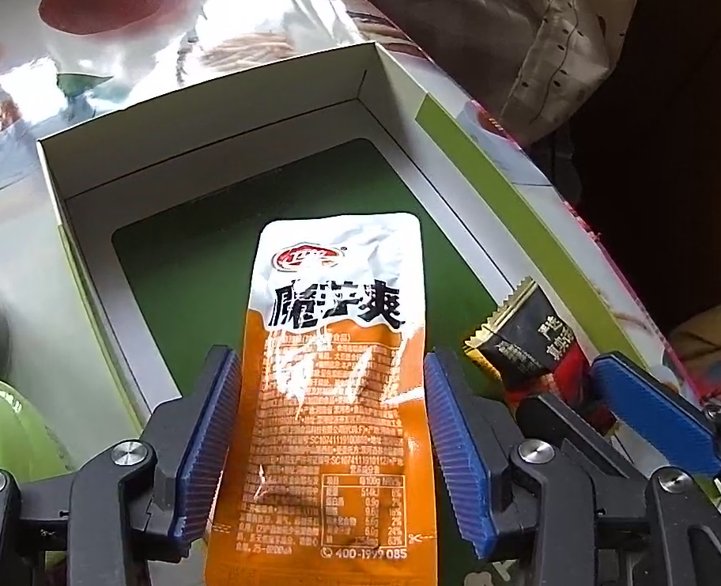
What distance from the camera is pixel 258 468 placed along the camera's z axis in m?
0.115

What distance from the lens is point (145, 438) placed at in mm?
84

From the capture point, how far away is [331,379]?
0.411 feet

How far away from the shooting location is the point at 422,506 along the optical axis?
0.372ft

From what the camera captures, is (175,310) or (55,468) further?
(175,310)

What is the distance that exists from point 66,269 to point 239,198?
0.239 feet

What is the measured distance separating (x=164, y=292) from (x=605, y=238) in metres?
0.877

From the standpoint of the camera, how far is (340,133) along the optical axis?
207mm

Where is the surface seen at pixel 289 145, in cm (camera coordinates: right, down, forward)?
(-3.0, -6.2, 19.8)

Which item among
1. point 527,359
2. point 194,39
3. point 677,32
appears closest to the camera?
point 527,359

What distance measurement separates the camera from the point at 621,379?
5.55 inches

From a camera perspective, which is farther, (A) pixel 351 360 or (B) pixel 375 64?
(B) pixel 375 64

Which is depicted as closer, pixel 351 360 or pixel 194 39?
pixel 351 360

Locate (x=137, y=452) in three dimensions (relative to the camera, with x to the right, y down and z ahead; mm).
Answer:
(-39, 30, 78)

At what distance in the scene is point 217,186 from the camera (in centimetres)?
18.2

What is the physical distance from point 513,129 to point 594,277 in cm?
34.4

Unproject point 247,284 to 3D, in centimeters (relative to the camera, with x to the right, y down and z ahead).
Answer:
(-4.0, -0.3, 16.9)

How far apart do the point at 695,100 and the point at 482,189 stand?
28.29 inches

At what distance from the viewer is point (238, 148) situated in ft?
0.620

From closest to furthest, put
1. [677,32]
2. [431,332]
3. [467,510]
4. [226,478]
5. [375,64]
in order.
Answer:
[467,510], [226,478], [431,332], [375,64], [677,32]

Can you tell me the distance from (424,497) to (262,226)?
4.47 inches

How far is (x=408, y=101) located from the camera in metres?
0.195
